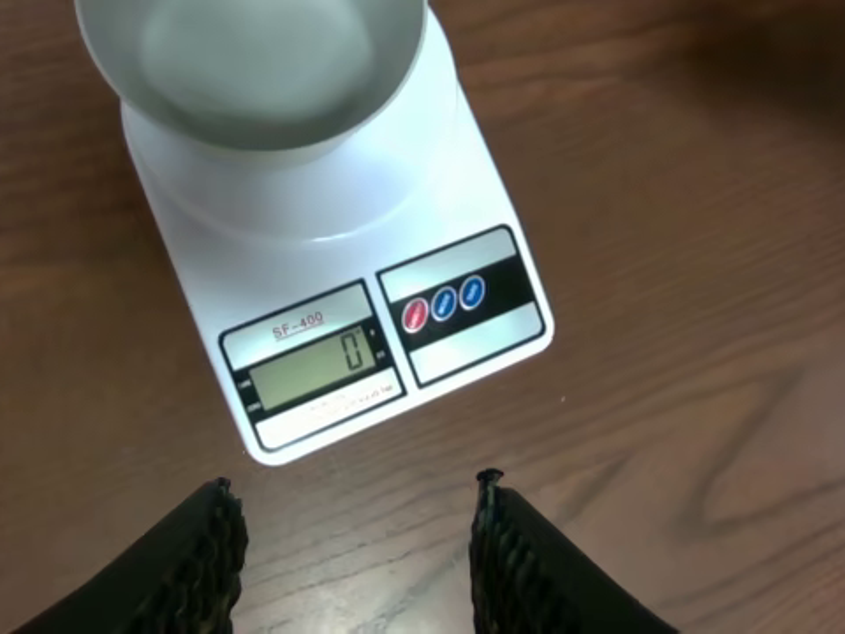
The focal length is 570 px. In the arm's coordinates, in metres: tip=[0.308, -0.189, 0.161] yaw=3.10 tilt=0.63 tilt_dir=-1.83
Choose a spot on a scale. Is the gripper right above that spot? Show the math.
Scale: pixel (347, 247)
Spot straight below the gripper: (304, 452)
Error right in the picture ≈ 0.016 m
Error up in the picture ≈ 0.089 m
Picture right, in the arm's axes = (cos(yaw), sin(yaw)) = (cos(3.10), sin(3.10)) = (-0.999, 0.042)
Picture up, in the arm's axes = (-sin(yaw), cos(yaw)) = (-0.042, -0.999)
Move = error right × picture right + error up × picture up = 0.016 × (-0.999, 0.042) + 0.089 × (-0.042, -0.999) = (-0.020, -0.088) m
New position = tip + move = (0.308, -0.189) + (-0.020, -0.088) = (0.288, -0.277) m
Length of the move = √((-0.020)² + (-0.088)²) = 0.090 m
Lined up (within 0.02 m)? 0.090 ≥ 0.02, so no
